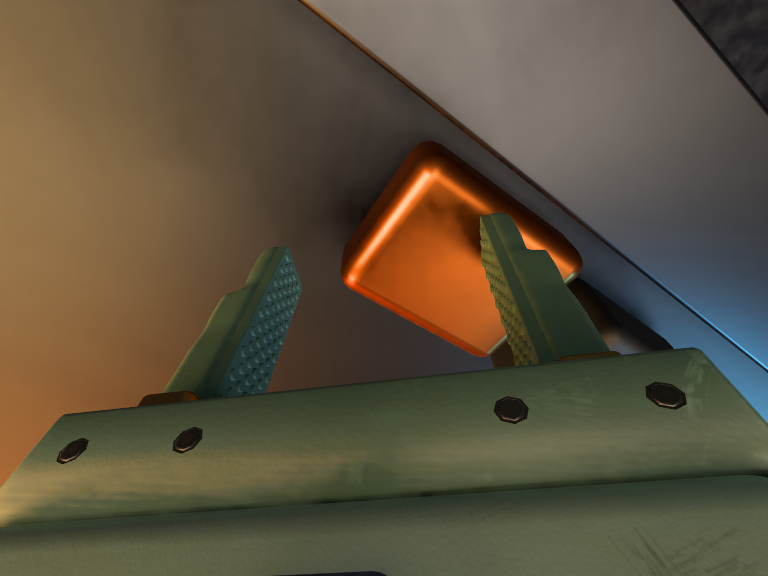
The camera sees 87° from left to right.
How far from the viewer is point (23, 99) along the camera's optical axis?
5.73 inches

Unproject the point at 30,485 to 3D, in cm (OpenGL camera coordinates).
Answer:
(-5.5, -3.1, -6.3)

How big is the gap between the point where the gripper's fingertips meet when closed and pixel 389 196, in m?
0.021

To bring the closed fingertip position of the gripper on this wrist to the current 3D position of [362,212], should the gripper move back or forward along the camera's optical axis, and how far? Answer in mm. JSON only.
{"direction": "forward", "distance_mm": 20}

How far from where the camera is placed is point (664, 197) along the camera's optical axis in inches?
5.53

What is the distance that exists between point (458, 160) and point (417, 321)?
6.6 cm

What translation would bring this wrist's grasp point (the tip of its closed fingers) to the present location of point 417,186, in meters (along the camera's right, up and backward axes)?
(0.011, 0.022, 0.015)

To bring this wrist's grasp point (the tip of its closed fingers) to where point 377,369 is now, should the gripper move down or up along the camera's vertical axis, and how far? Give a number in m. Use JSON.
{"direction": "down", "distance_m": 0.058}

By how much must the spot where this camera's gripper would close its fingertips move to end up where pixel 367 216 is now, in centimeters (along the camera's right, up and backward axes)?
(-0.7, 1.6, -1.0)

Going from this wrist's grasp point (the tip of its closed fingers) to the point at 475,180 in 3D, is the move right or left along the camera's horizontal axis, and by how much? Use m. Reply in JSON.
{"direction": "right", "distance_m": 0.031}

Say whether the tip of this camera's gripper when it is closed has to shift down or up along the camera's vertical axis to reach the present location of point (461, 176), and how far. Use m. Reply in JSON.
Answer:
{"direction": "up", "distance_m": 0.025}

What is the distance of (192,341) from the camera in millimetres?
210

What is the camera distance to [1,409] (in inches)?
9.21

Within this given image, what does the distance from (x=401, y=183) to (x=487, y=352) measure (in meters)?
0.085

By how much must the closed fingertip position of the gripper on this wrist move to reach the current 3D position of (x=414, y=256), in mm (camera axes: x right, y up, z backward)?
(11, -1, 1)

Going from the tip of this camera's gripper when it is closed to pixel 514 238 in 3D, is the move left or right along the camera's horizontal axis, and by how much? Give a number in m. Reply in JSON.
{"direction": "right", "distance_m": 0.039}

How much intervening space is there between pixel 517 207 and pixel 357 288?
0.068 m

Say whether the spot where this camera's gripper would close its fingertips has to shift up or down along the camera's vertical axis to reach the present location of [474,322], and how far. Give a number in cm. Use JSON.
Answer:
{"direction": "down", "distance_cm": 2.7}

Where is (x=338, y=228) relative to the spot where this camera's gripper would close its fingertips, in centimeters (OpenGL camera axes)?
(-2.1, 1.3, -2.4)

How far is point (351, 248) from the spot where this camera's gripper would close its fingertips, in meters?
0.015
